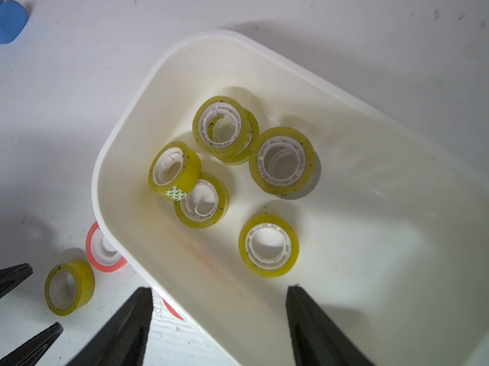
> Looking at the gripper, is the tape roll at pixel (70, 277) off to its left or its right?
left
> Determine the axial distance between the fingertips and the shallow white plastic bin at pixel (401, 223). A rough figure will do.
75mm
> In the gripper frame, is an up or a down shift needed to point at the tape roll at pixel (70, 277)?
down
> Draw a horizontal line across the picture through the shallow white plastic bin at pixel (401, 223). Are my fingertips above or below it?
below
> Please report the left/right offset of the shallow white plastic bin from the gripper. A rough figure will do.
right: 148mm
